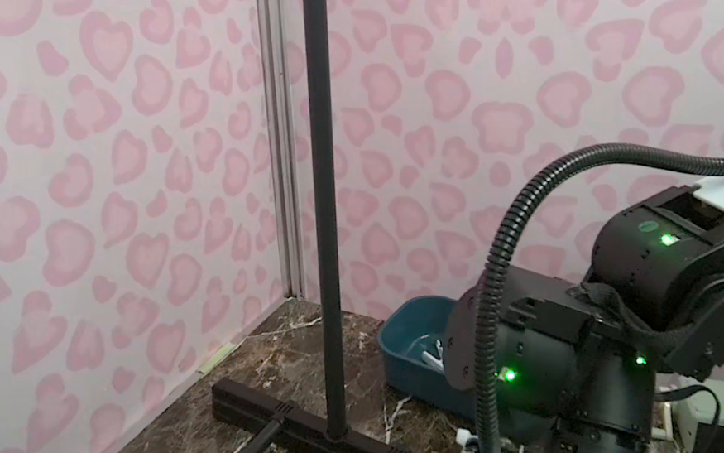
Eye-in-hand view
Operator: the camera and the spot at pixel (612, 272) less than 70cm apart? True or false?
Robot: True.
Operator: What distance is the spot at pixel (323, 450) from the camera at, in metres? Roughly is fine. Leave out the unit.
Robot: 0.67
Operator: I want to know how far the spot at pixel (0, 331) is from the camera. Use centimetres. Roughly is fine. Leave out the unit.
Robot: 59
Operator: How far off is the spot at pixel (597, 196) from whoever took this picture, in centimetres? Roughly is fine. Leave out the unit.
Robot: 78
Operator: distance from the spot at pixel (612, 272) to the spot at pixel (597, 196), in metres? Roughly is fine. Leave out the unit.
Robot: 0.49
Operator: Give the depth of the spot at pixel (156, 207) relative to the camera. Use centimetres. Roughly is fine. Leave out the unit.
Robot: 76
